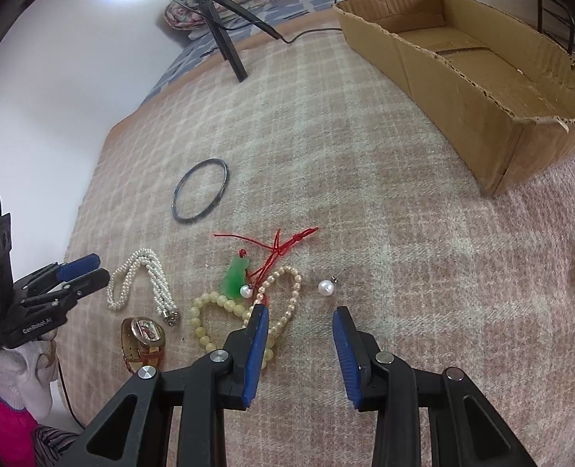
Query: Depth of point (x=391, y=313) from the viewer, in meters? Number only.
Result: 0.112
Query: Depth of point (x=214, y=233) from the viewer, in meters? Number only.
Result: 0.185
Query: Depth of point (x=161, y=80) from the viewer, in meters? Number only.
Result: 0.654
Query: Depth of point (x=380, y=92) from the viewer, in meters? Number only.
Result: 0.173
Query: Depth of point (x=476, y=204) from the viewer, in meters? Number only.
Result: 0.111
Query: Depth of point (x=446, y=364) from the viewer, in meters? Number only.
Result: 0.089
